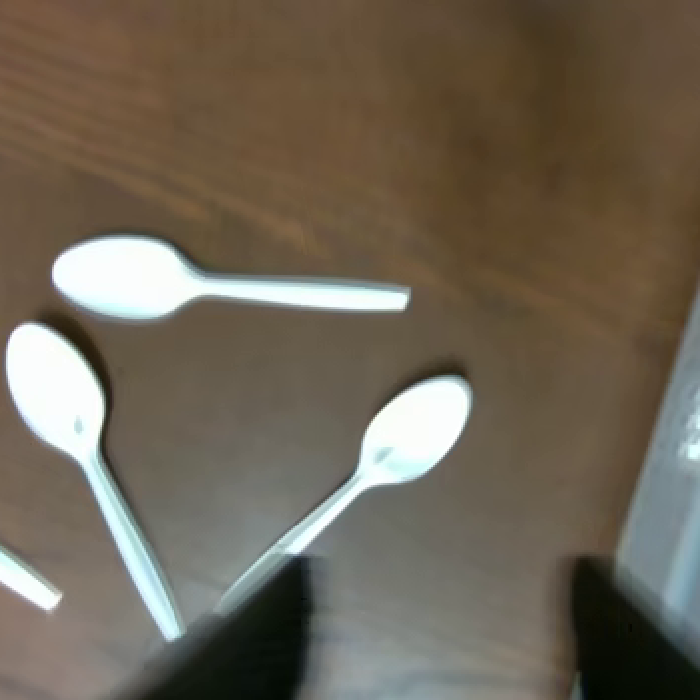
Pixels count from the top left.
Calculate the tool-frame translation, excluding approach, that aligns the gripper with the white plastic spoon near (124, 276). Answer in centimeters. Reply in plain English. You'd move 15.0 centimetres to the left and 3.0 centimetres down.
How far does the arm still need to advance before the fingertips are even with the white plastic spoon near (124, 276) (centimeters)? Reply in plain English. 22.9 centimetres or so.
